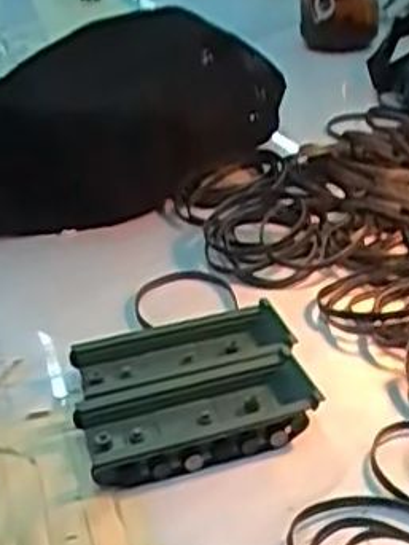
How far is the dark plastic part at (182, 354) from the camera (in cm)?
43.5
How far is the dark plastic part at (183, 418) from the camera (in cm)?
39.8
